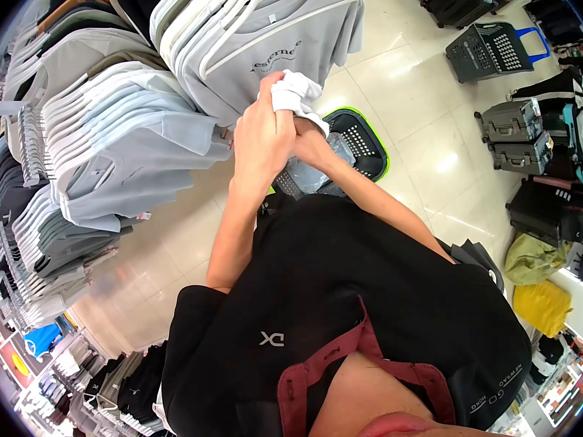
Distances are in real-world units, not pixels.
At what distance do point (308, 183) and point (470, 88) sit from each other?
1.915 metres

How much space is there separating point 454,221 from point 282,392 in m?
2.071

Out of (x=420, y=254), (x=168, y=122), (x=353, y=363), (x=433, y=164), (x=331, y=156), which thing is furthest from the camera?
(x=433, y=164)

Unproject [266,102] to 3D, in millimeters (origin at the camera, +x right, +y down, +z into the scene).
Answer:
(-28, -126, 220)

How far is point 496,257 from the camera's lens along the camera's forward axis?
1786 millimetres

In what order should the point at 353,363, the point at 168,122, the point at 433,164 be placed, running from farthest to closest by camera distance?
the point at 433,164
the point at 168,122
the point at 353,363

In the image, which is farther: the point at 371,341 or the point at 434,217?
the point at 434,217

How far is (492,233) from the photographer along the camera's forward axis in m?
1.748

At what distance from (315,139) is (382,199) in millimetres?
151

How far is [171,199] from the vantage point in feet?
3.302

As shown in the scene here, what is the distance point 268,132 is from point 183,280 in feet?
5.987

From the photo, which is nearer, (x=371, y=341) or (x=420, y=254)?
(x=371, y=341)

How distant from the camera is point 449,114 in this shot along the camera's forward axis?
4.653 feet

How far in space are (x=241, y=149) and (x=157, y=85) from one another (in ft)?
1.299

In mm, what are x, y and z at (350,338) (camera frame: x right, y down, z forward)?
(51, 107, 174)

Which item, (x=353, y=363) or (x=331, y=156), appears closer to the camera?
(x=353, y=363)

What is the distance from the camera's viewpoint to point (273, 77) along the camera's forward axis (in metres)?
0.228

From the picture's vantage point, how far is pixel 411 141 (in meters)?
1.418

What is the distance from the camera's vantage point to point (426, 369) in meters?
0.119

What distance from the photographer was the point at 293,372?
13.7 cm

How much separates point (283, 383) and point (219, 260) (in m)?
0.223

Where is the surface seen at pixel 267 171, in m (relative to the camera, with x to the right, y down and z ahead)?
(-0.026, -0.051, 0.243)

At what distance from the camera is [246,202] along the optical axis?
0.259m
